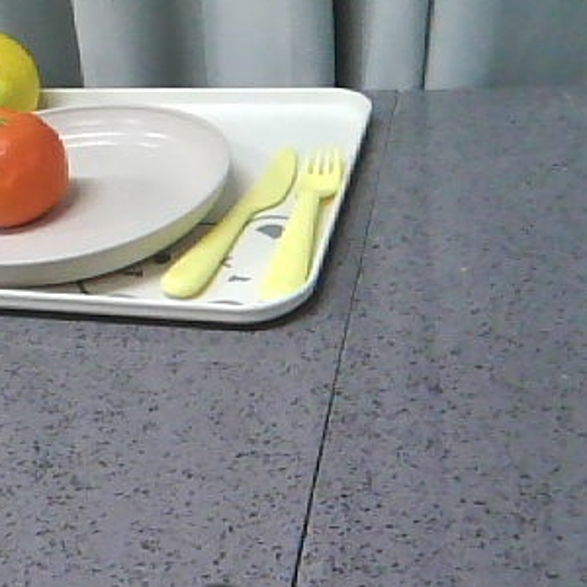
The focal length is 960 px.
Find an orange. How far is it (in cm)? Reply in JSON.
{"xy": [2, 159], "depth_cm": 52.3}
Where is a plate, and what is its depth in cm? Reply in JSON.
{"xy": [149, 169], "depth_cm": 59.8}
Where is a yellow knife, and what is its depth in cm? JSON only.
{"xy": [188, 276], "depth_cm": 48.6}
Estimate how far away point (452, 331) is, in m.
0.443
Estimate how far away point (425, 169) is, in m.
0.575
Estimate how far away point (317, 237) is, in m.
0.509
